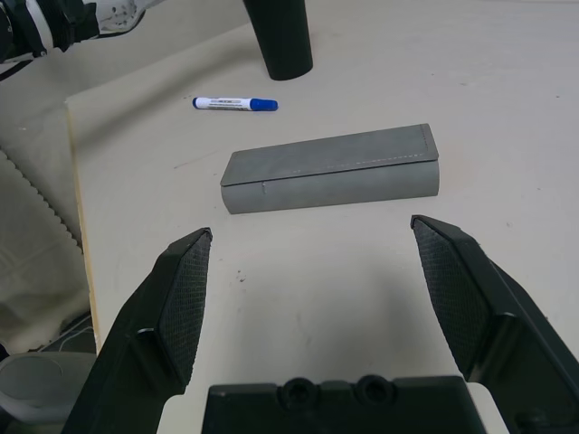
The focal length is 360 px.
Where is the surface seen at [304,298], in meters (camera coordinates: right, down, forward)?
(0.011, 0.047, 0.204)

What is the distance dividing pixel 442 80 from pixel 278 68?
0.600 ft

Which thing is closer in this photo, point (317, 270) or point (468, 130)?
point (317, 270)

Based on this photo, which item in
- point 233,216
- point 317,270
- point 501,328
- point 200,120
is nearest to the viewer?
point 501,328

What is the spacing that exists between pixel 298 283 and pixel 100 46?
914mm

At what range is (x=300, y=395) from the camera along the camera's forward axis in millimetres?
65

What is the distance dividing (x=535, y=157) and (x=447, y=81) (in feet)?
0.451

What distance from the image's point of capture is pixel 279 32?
39.0cm

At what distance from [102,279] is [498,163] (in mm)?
292

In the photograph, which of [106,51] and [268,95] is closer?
[268,95]

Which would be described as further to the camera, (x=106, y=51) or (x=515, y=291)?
(x=106, y=51)

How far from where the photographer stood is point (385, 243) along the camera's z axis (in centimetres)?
22.0

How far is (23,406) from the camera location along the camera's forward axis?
1.085ft

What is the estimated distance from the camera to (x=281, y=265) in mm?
225

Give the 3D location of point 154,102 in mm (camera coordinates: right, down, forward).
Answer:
(-175, -153, 475)

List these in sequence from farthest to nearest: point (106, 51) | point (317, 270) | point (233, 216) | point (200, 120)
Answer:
point (106, 51) > point (200, 120) > point (233, 216) > point (317, 270)

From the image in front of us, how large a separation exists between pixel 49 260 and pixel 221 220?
0.966 m

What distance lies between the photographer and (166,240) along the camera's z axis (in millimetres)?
264

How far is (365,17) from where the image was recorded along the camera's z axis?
543 mm

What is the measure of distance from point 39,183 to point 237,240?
0.914 meters

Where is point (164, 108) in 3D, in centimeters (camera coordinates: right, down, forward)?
(-15.3, -13.7, 45.1)

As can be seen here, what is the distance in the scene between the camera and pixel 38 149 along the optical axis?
0.893m

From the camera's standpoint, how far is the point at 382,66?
1.320 ft
